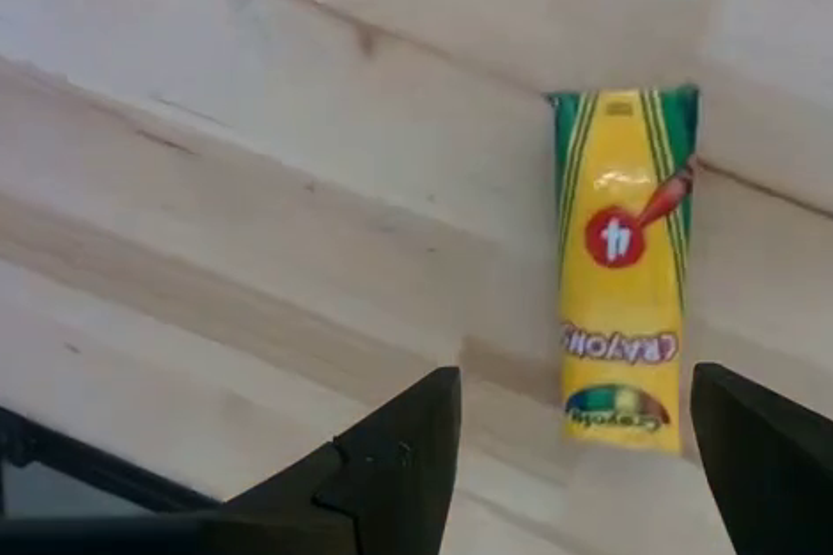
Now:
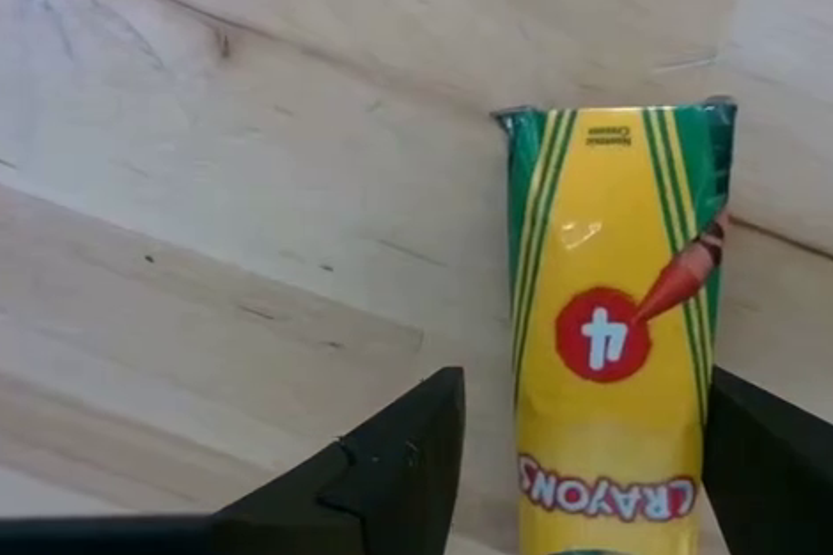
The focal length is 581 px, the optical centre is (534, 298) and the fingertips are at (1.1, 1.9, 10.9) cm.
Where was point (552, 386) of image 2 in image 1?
[582, 272]
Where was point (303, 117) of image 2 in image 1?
[418, 93]
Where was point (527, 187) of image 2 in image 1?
[567, 143]
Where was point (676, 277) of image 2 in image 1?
[661, 198]
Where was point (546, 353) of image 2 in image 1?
[579, 250]
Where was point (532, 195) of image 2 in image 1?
[570, 148]
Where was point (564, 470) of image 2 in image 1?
[591, 328]
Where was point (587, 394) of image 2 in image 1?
[605, 277]
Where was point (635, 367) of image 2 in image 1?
[636, 258]
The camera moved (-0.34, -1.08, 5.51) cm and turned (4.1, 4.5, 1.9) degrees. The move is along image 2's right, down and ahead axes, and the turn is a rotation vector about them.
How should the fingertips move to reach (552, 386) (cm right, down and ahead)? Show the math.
Same point in image 1: (582, 272)
Lens distortion: small
Without the rotation = (582, 272) rotated by (-4.1, -4.5, -1.9) degrees = (536, 313)
Shift in y = 313 - 386 = -73 px
Pixels from centre = 313 - 298 = 15 px
Depth = (focal length × move down - pixels from centre × move ahead) / shift = (581 × (-1.08) - 15 × 5.51) / (-73) = (-627.48 - 82.65) / (-73) = -710.13 / (-73) = 9.7 cm
Right of the camera = (x - centre x) × depth / focal length = (552 - 534) × 9.7 / 581 = 0.3 cm
Down from the camera = (y - centre y) × depth / focal length = (386 - 298) × 9.7 / 581 = 1.5 cm
From the fingertips = (right, down, depth) - fingertips = (0.3, 1.5, 9.7) - (1.1, 1.9, 10.9) = (-0.8, -0.4, -1.2) cm
Would closing now pinch that exact spot? yes
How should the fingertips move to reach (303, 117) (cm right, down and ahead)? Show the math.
Same point in image 1: (418, 93)
Lens distortion: small
Without the rotation = (418, 93) rotated by (-4.1, -4.5, -1.9) degrees = (367, 140)
Shift in x = 367 - 303 = 64 px
Pixels from centre = 367 - 534 = -167 px
Depth = (focal length × move right - pixels from centre × move ahead) / shift = (581 × (-0.34) - (-167) × 5.51) / 64 = (-197.54 - (-920.17)) / 64 = 722.63 / 64 = 11.3 cm
Right of the camera = (x - centre x) × depth / focal length = (303 - 534) × 11.3 / 581 = -4.5 cm
Down from the camera = (y - centre y) × depth / focal length = (117 - 298) × 11.3 / 581 = -3.5 cm
From the fingertips = (right, down, depth) - fingertips = (-4.5, -3.5, 11.3) - (1.1, 1.9, 10.9) = (-5.6, -5.4, 0.4) cm
Would closing now pinch that exact spot? no
